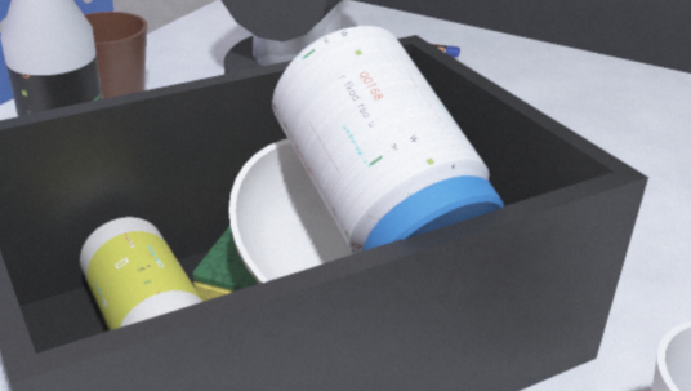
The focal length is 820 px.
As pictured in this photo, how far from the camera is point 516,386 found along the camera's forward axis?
1.441ft

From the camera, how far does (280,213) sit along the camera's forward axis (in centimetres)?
45.0

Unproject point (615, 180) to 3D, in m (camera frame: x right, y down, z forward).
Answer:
(0.129, -0.007, 0.399)

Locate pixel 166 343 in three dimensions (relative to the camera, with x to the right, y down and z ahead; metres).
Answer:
(-0.066, 0.055, 0.299)

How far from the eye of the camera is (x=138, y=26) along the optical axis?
2.240 feet

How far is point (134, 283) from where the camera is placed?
0.42 m

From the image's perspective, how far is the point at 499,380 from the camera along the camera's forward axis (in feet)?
1.40

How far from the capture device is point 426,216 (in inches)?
13.72

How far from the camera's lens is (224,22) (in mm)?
879

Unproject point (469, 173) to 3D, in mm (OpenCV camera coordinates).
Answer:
(55, -10, 368)

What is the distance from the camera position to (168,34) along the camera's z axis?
0.85 meters

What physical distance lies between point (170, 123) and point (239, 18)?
21.8cm

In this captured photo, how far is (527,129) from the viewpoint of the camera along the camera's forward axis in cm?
45.4
